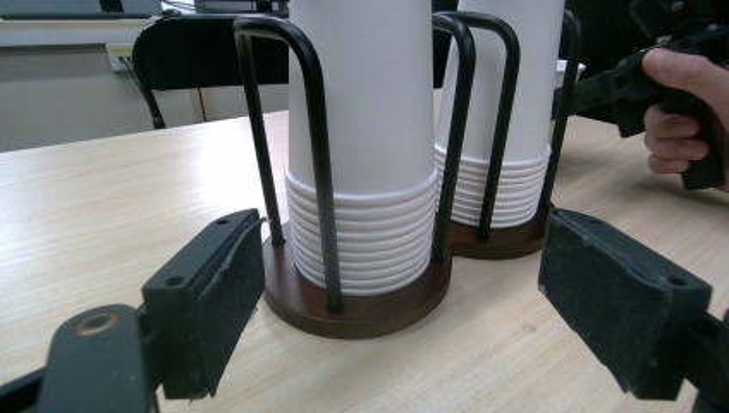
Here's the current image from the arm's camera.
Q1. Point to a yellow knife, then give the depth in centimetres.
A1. No yellow knife in this image

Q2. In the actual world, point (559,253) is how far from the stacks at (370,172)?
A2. ~8.1cm

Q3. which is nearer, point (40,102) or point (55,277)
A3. Point (55,277)

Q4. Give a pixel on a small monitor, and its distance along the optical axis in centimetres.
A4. No small monitor in view

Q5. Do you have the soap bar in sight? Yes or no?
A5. No

